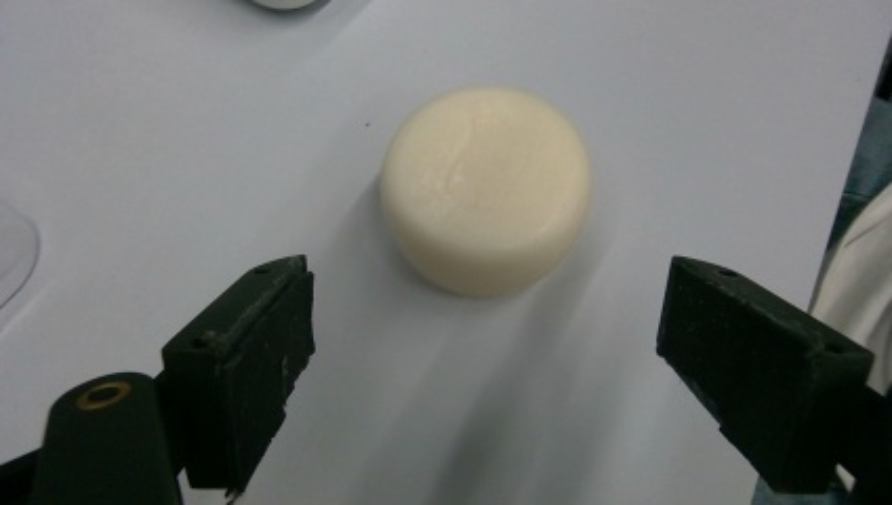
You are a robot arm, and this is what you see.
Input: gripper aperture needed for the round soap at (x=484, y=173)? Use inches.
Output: 2.4in wide.
